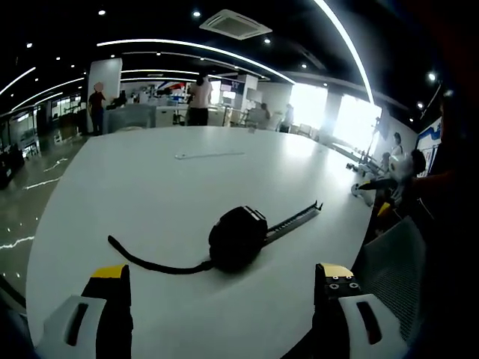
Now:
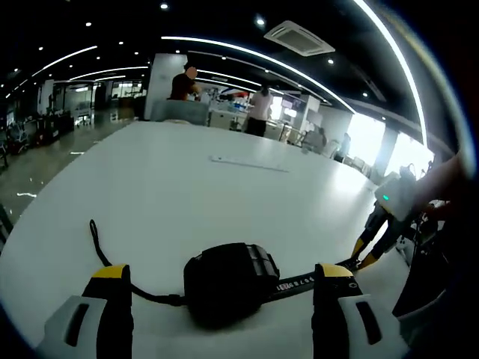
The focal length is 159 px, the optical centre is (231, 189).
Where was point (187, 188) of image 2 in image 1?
[171, 186]
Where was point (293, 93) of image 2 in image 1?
[230, 75]
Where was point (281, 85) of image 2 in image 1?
[218, 70]
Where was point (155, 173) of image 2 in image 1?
[137, 181]
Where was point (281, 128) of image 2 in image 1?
[223, 111]
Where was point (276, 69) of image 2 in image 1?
[212, 56]
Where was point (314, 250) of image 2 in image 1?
[283, 207]
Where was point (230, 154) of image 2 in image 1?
[190, 149]
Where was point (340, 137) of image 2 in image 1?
[283, 109]
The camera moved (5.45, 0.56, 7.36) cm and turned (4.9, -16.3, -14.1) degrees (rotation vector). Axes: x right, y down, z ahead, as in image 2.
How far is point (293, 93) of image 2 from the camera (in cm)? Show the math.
Match in image 1: (230, 75)
Lens distortion: too large to triangulate
Estimated depth ≈ 525.3 cm
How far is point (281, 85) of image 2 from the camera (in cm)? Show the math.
Match in image 1: (218, 70)
Lens distortion: too large to triangulate
Estimated depth ≈ 519.7 cm
